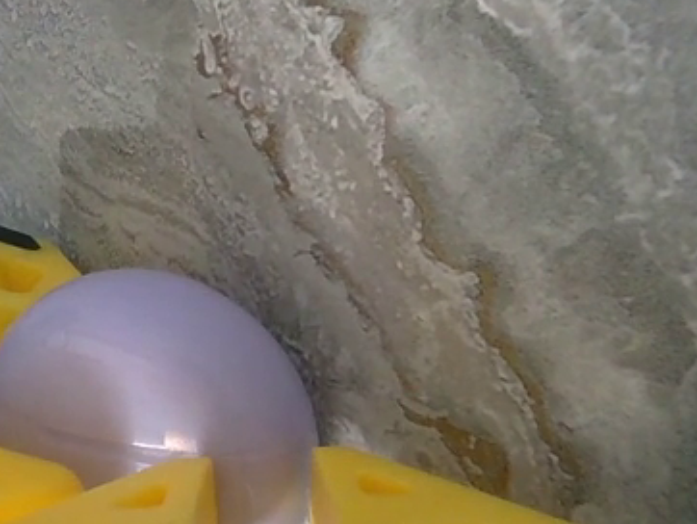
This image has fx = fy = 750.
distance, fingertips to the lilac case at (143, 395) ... 18 millimeters
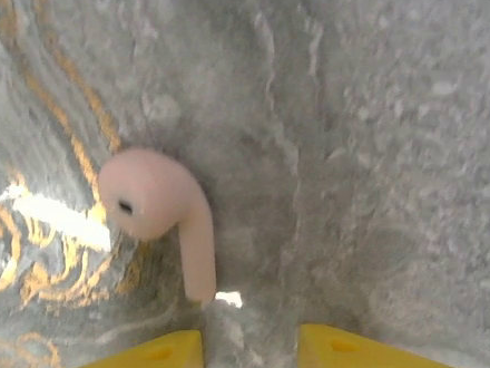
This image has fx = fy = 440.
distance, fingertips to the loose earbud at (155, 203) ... 41 millimeters
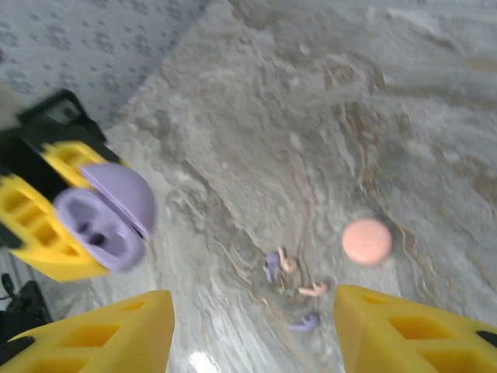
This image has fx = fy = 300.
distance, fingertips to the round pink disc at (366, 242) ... 246 millimeters
